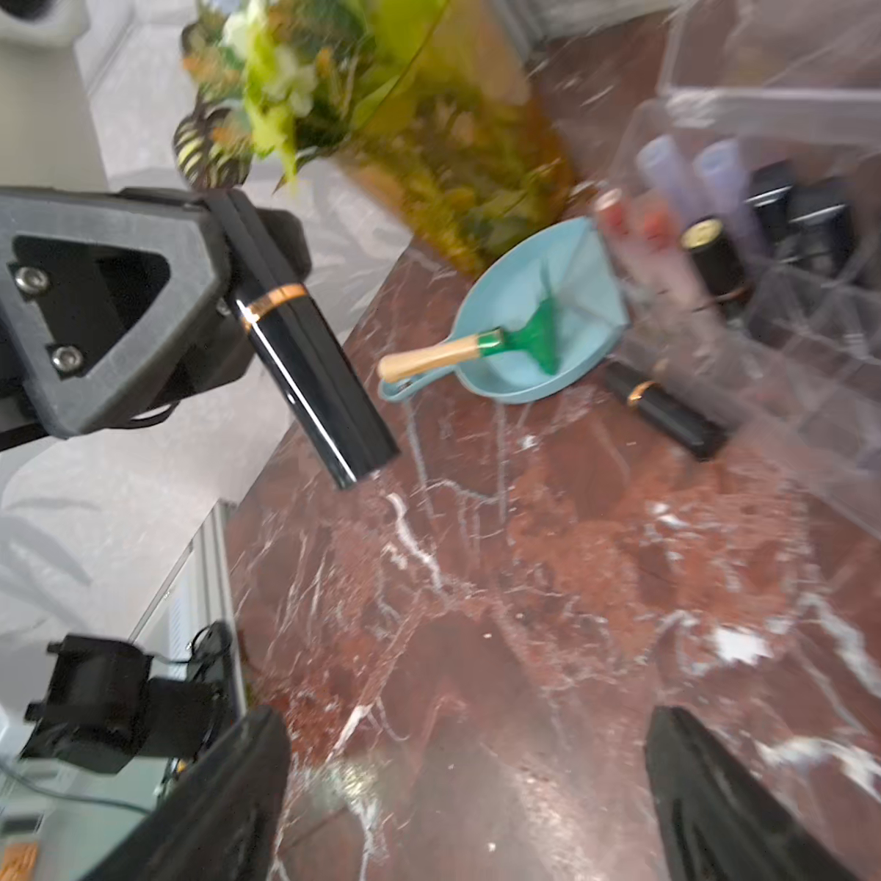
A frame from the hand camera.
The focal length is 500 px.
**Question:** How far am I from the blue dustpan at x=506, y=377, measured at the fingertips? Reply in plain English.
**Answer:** Something like 12.3 in.

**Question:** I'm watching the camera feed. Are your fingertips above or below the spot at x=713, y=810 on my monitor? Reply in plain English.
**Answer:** In the image, the fingertips are above the spot at x=713, y=810.

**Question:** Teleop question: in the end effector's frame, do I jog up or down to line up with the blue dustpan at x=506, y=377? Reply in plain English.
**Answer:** It's down.

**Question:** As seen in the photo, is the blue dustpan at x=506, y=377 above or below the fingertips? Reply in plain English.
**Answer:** In the photo, the blue dustpan at x=506, y=377 is above the fingertips.

